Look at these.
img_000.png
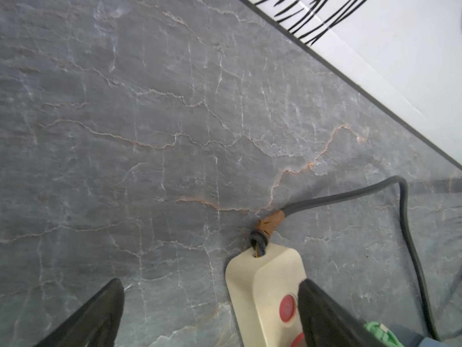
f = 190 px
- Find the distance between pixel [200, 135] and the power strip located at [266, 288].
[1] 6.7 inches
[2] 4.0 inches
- 2
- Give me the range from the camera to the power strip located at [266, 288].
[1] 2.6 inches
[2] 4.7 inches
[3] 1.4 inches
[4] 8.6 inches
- 2
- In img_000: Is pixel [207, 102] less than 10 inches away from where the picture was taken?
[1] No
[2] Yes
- 2
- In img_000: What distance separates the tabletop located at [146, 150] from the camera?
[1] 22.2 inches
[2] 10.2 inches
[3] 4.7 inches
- 3
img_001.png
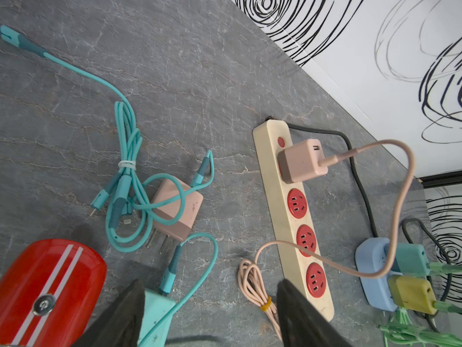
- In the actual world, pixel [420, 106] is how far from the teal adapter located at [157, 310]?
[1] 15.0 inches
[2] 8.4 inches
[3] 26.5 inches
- 3
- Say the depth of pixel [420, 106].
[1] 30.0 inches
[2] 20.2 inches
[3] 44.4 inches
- 2
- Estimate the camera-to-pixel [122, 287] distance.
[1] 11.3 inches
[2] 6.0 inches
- 2
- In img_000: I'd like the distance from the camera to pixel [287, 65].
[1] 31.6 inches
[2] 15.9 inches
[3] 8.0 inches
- 3
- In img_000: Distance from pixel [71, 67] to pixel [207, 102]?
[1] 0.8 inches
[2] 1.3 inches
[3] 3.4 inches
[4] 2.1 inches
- 3
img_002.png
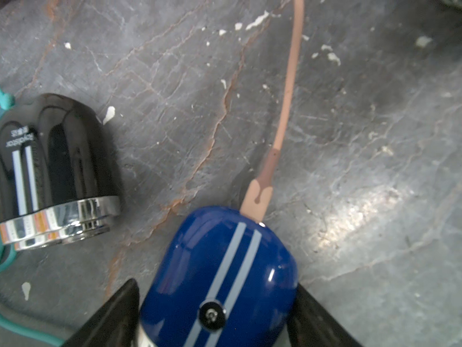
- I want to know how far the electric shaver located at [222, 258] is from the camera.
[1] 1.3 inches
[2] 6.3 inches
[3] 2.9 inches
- 3
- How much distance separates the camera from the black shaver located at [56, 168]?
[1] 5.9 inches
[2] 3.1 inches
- 2
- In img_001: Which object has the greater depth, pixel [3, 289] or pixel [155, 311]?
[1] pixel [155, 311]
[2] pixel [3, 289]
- 1
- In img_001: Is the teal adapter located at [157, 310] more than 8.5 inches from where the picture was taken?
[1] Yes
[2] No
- 2
